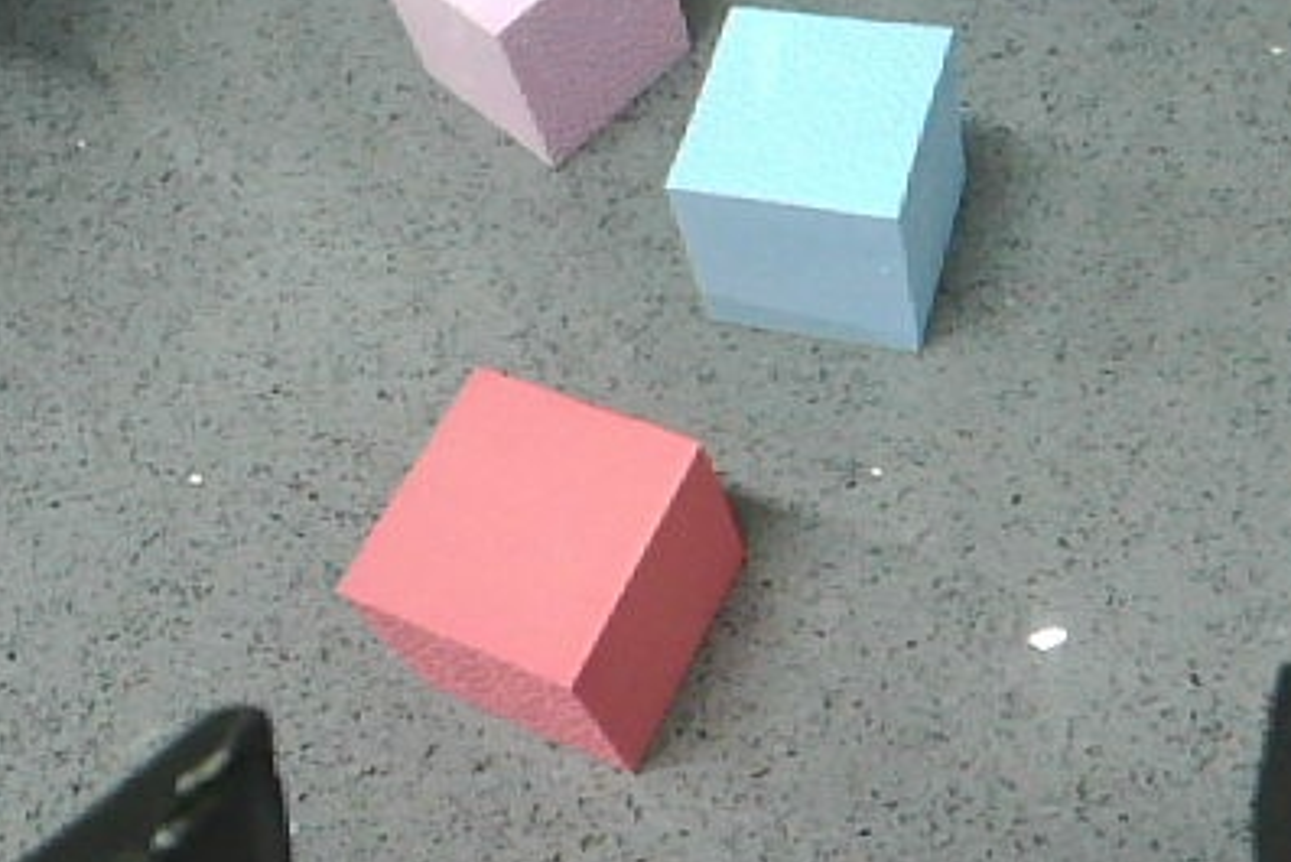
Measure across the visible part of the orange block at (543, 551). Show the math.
Physical size ≈ 8.0 cm
Opposite edges: (404, 481), (703, 633)
Apparent size = √((703 - 404)² + (633 - 481)²) = 335 px
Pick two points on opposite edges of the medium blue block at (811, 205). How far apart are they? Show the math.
Physical size ≈ 8.2 cm
Opposite edges: (793, 329), (841, 17)
Apparent size = √((841 - 793)² + (329 - 17)²) = 316 px
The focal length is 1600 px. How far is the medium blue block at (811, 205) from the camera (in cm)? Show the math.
Depth = focal length × physical size / apparent size = 1600 × 8.2 / 316 = 41.5 cm
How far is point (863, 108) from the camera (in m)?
0.39
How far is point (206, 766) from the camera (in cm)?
10.2
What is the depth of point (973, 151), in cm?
45.9
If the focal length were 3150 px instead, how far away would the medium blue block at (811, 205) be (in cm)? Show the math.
Depth = focal length × physical size / apparent size = 3150 × 8.2 / 316 = 81.7 cm
